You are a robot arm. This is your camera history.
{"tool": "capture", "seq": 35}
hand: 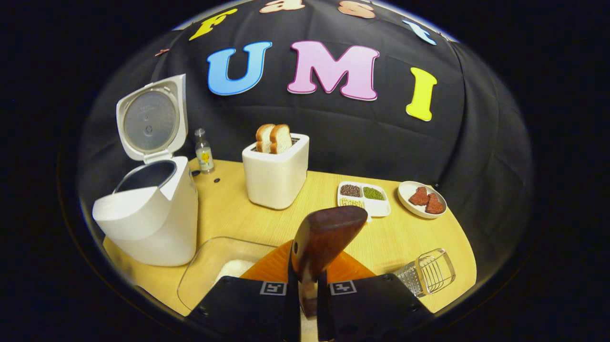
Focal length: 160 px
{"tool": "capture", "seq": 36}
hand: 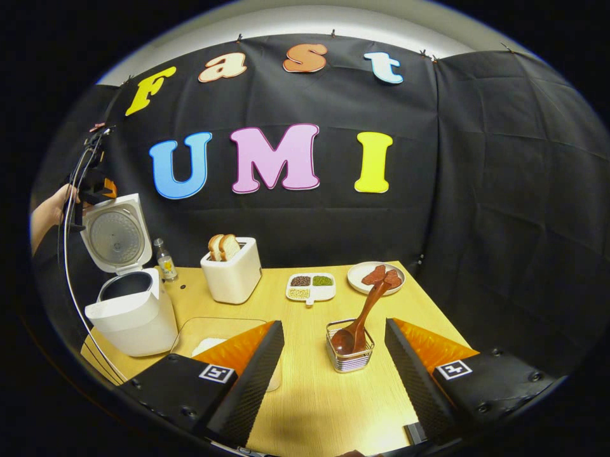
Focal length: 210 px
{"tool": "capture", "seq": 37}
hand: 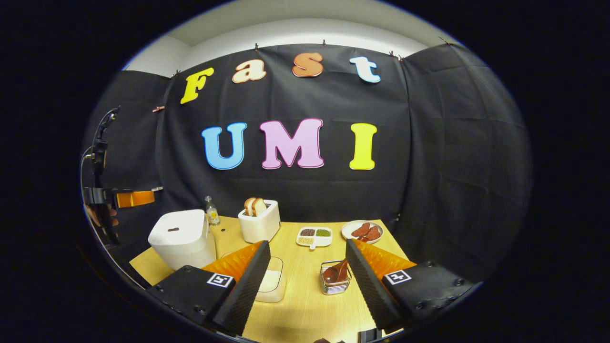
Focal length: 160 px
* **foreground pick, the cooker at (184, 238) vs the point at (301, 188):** cooker at (184, 238)
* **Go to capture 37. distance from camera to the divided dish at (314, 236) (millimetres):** 632
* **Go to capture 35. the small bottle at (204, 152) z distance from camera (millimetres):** 458
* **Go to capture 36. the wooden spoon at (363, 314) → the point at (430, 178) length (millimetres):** 826
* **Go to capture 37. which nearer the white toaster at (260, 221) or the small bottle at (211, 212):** white toaster
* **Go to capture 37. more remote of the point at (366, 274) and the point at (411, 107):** point at (411, 107)
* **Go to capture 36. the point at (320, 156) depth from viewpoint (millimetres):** 762
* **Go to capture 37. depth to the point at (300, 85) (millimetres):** 755
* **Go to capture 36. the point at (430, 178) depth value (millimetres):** 815
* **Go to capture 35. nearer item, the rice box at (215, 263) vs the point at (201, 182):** rice box at (215, 263)
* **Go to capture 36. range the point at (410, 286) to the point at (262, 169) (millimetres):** 723
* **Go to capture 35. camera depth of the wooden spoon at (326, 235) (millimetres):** 63
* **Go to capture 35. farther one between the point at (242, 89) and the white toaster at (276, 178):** point at (242, 89)
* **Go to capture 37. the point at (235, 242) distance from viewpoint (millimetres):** 590
